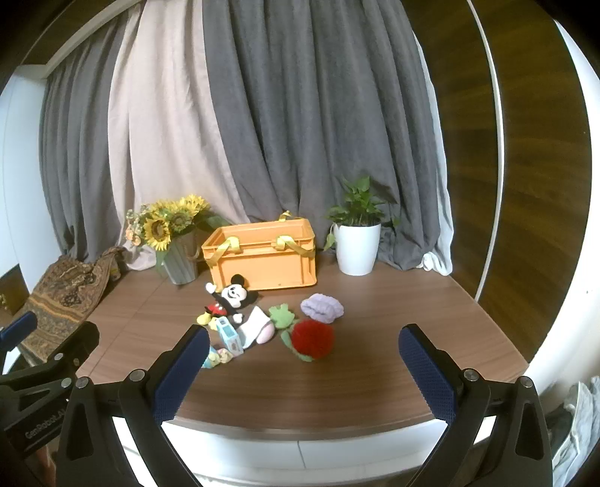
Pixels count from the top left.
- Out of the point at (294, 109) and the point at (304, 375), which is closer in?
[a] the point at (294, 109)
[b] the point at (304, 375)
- [b]
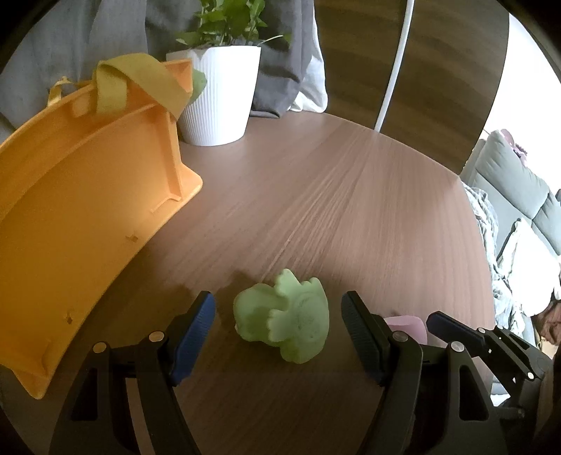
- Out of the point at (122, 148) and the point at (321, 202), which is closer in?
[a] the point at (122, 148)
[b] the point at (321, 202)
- [a]
